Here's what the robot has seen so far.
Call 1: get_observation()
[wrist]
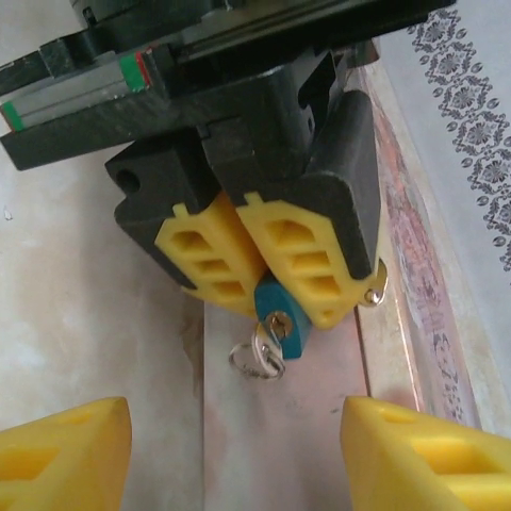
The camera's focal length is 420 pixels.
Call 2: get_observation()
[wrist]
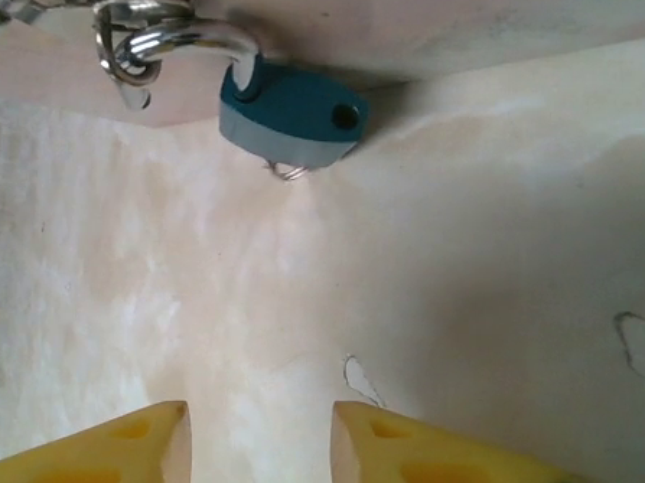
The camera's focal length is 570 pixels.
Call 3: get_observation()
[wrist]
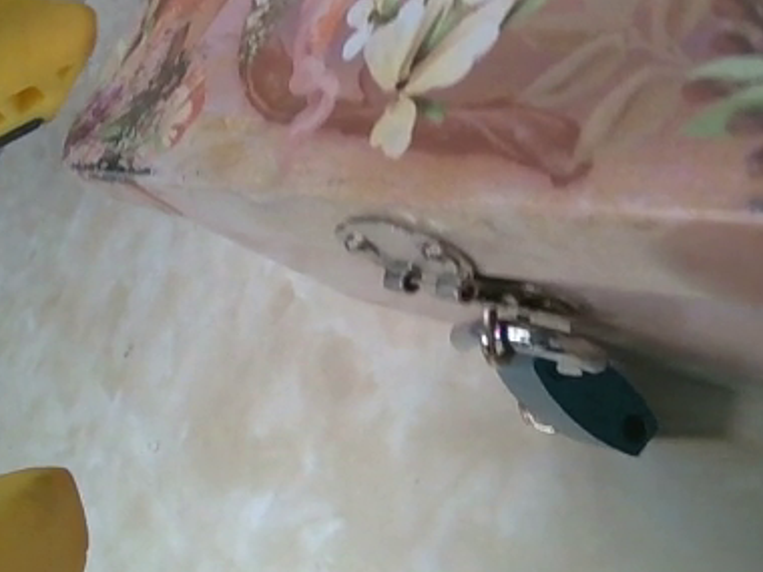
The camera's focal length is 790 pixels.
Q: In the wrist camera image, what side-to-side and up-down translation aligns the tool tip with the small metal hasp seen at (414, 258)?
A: left by 0.2 inches / up by 0.7 inches
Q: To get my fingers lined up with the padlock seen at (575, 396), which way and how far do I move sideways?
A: right by 0.7 inches
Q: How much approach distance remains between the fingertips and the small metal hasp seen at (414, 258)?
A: 1.2 inches
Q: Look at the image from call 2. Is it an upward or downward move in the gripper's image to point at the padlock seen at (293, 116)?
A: up
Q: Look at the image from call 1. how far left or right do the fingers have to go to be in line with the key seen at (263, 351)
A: right by 0.3 inches
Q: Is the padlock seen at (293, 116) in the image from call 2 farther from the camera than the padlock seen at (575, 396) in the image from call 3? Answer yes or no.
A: no
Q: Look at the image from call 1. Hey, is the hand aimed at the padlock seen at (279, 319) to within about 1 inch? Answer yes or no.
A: yes
